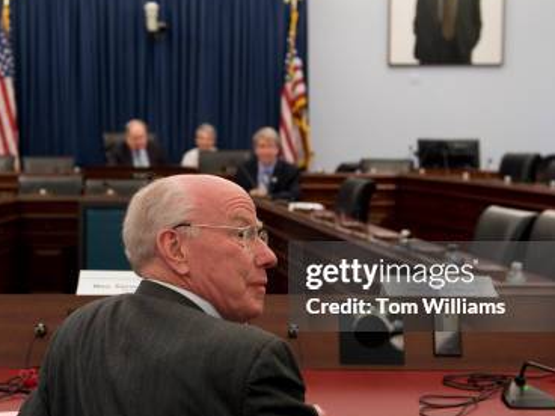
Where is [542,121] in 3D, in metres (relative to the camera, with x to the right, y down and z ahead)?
(3.50, -1.15, 13.58)

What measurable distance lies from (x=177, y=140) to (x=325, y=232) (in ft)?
24.7

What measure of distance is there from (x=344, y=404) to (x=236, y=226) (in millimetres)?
838

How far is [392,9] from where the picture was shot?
13181 mm

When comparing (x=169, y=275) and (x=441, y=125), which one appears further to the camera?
(x=441, y=125)

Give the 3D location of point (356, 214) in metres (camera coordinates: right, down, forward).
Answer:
(0.60, 0.05, 7.65)

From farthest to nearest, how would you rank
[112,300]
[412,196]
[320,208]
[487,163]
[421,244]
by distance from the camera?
[487,163], [412,196], [320,208], [421,244], [112,300]

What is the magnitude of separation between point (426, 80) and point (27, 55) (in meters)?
5.19

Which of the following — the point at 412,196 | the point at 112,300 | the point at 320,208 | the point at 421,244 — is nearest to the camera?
the point at 112,300

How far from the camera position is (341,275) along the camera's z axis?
276 centimetres

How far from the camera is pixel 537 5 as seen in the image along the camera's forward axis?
527 inches

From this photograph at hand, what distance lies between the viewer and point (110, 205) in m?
7.47

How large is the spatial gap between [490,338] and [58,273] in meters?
5.77

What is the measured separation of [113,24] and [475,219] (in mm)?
5897

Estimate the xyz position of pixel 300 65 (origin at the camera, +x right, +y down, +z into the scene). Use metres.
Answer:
(0.29, -1.78, 12.55)

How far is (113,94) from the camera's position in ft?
41.7

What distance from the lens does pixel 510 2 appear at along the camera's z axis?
13.4m

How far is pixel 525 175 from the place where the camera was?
10653 millimetres

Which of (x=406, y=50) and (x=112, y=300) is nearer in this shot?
(x=112, y=300)

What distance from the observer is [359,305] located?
2.79 meters

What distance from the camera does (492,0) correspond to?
13.2 meters

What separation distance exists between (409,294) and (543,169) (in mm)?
8537

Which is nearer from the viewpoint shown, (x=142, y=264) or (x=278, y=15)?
(x=142, y=264)
